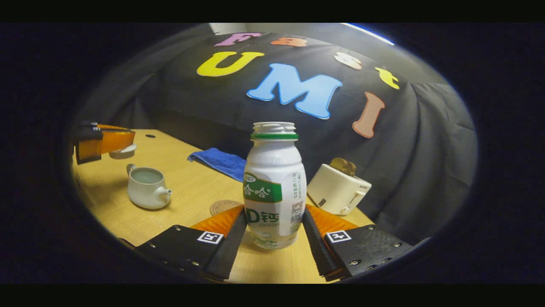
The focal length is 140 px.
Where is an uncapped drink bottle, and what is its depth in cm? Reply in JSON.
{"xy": [274, 188], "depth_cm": 10.4}
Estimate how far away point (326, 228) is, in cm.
9.3
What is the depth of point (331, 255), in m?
0.061
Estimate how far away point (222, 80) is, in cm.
52.2
